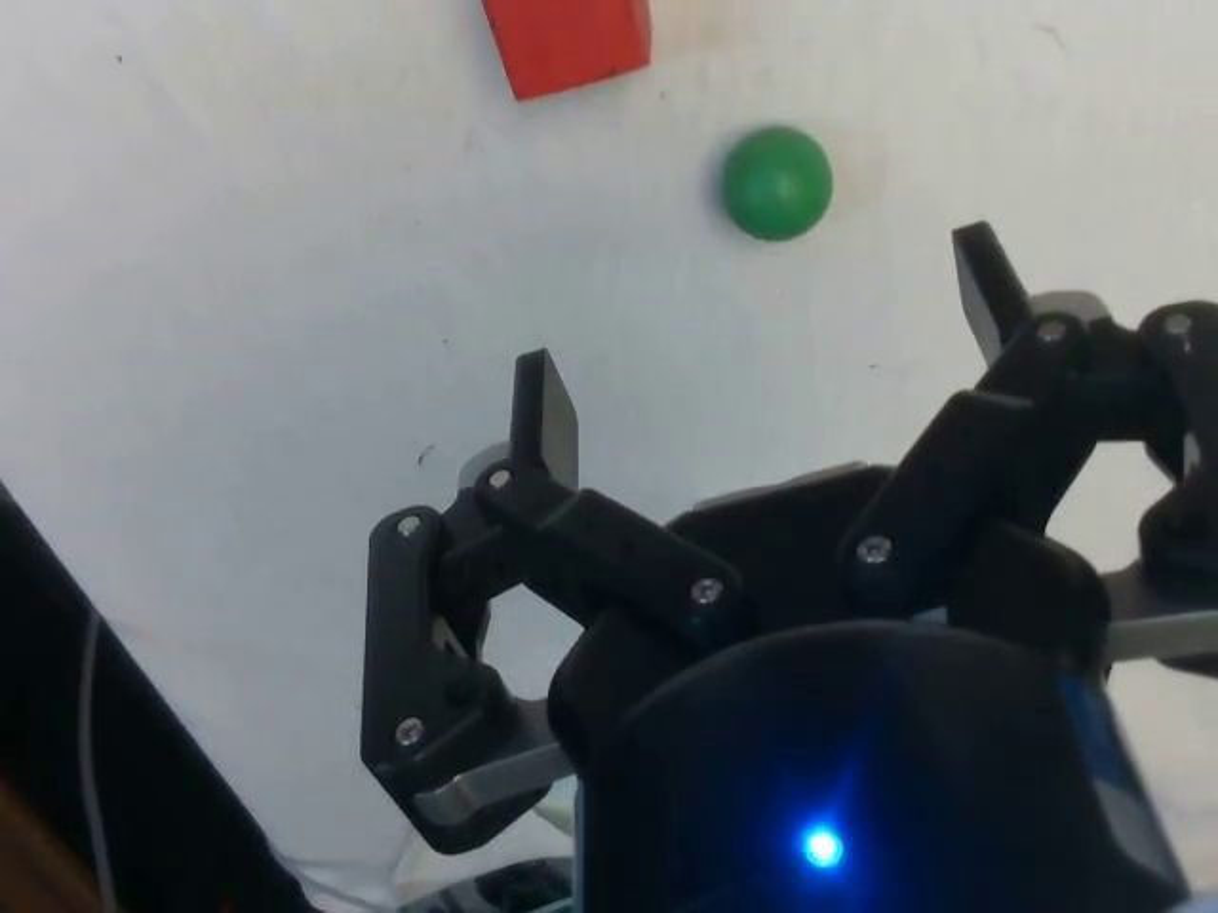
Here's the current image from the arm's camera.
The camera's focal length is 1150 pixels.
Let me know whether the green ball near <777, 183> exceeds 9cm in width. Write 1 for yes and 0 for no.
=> 0
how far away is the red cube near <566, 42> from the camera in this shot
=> 39.8cm
